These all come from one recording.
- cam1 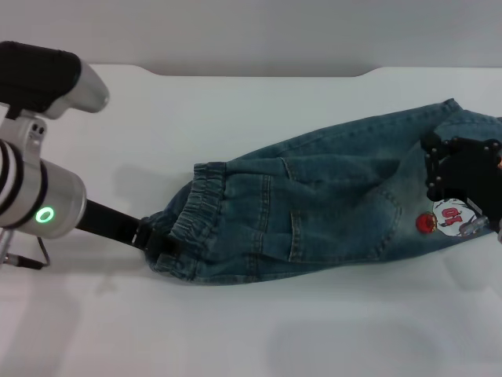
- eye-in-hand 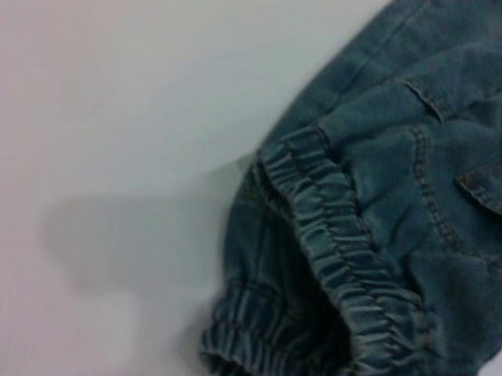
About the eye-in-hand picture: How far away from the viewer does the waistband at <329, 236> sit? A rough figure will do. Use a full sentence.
The range from the camera to the waistband at <329, 236> is 25 cm.
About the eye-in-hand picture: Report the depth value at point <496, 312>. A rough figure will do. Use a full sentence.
The depth of point <496, 312> is 24 cm.
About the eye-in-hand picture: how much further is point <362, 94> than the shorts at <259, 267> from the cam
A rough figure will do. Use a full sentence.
Measured from the camera, point <362, 94> sits behind the shorts at <259, 267> by 4 cm.
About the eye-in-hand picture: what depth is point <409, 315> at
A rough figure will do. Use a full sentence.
Looking through the camera, point <409, 315> is about 23 cm away.
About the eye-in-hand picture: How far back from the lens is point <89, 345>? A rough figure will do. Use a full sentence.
Relative to the camera, point <89, 345> sits at a depth of 24 cm.
